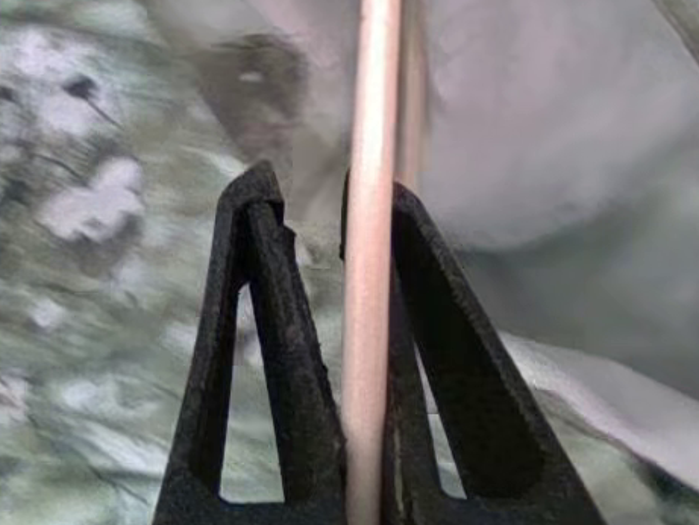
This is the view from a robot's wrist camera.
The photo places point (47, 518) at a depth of 36.8 cm.
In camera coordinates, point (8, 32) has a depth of 50.4 cm.
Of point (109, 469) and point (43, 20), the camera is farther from point (43, 20).
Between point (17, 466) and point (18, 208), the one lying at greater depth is point (18, 208).
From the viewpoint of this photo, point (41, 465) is 38.0 cm away.
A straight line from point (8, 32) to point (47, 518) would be 26.6 cm long.
